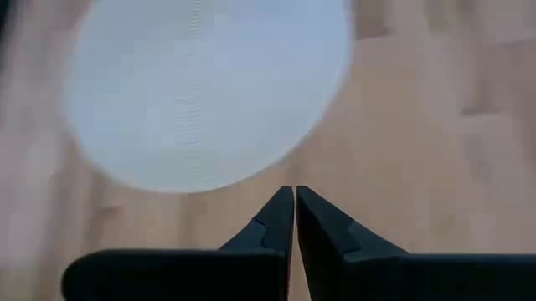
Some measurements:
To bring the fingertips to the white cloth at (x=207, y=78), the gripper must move eight centimetres to the left, three centimetres up and twenty-three centimetres forward.
